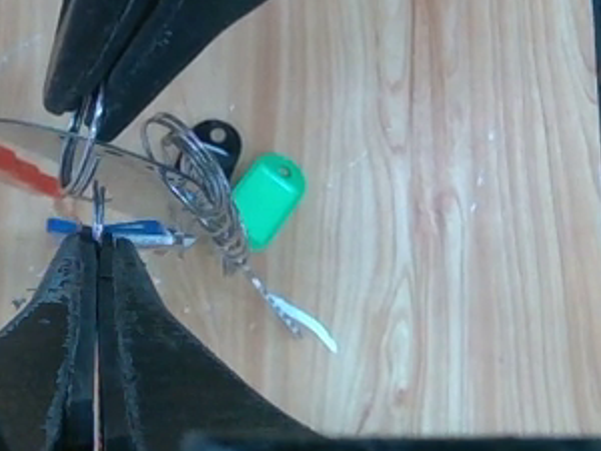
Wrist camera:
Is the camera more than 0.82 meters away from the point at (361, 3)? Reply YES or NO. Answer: NO
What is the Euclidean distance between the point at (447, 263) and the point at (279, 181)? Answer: Around 0.070 meters.
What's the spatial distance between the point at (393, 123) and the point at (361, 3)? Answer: Straight line: 0.050 meters.
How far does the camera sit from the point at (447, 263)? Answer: 0.346 meters or so.
